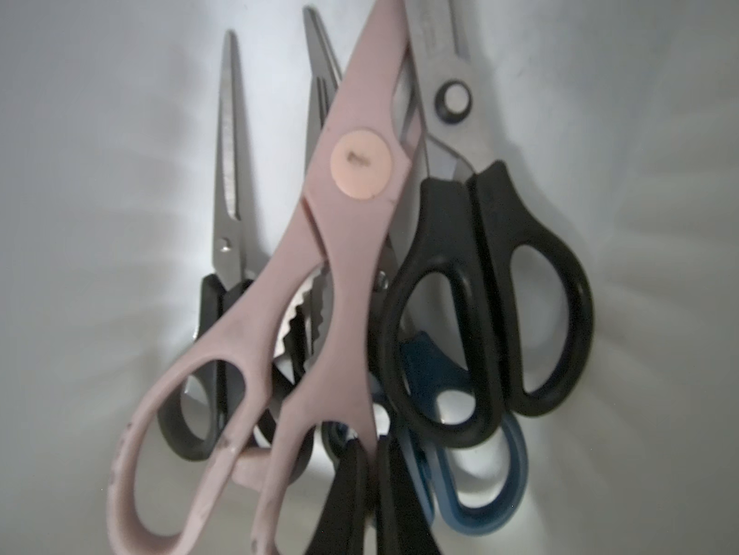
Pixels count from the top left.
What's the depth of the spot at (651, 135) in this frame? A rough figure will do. Depth: 92 mm.
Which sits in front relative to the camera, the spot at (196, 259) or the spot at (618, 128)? The spot at (618, 128) is the nearer one.
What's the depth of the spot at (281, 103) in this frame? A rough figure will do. About 100 mm from the camera.
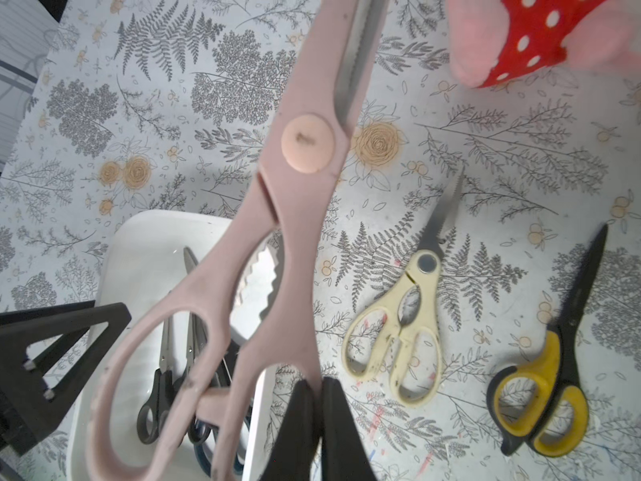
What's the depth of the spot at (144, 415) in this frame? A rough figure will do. Depth: 276 mm.
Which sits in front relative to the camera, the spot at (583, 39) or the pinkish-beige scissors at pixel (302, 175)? The pinkish-beige scissors at pixel (302, 175) is the nearer one.
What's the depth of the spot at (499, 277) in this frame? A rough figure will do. About 231 mm from the camera.
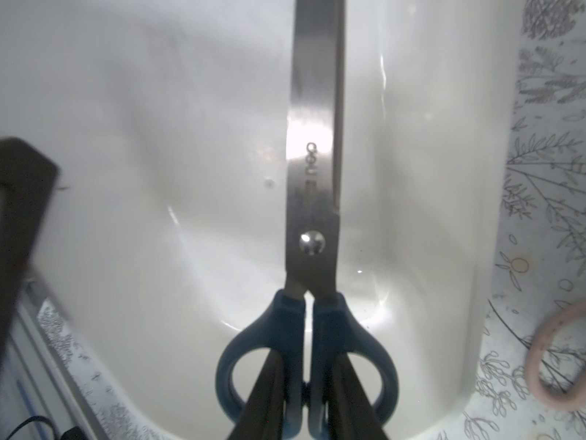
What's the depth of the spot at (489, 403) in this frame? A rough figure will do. Depth: 139 mm.
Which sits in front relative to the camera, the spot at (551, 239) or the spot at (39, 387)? The spot at (551, 239) is the nearer one.
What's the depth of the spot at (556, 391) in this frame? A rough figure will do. About 127 mm from the camera.
